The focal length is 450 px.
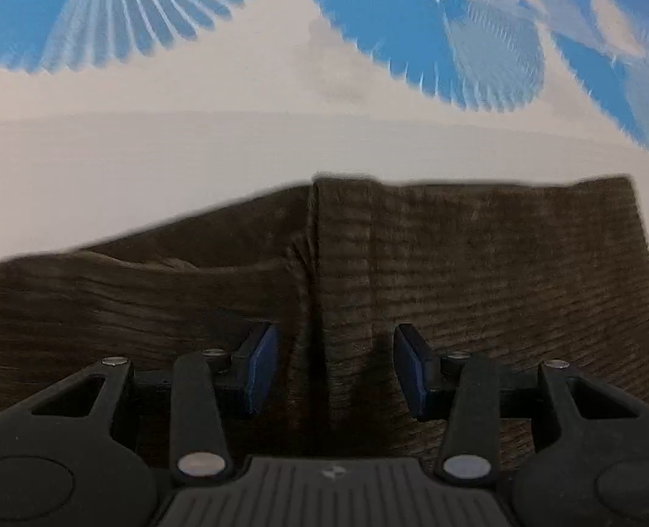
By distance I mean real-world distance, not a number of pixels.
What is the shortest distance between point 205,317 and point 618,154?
1.444 ft

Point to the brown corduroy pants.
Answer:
[472,280]

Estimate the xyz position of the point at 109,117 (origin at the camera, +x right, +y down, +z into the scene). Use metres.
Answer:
(-0.119, -0.078, 0.217)

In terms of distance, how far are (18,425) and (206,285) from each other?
10.7cm

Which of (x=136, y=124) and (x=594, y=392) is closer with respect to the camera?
(x=594, y=392)

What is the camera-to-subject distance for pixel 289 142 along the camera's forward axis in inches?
9.93

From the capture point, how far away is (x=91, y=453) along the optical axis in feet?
0.207

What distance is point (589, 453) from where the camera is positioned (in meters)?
0.061

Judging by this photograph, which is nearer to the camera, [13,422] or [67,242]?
[13,422]

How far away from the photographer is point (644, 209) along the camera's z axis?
38.0 centimetres

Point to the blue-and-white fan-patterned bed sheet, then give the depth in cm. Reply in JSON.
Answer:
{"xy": [229, 158], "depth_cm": 23.6}

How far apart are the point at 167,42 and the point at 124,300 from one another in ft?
0.563

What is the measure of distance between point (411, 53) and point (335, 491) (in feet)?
1.075

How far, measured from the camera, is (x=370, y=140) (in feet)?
0.897

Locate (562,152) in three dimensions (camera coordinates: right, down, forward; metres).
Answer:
(0.209, -0.095, 0.347)

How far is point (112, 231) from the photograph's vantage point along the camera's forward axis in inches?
7.96

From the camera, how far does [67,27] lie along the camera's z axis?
22.1 cm

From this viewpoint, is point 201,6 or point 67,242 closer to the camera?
point 67,242

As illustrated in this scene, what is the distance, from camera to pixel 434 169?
0.285 meters
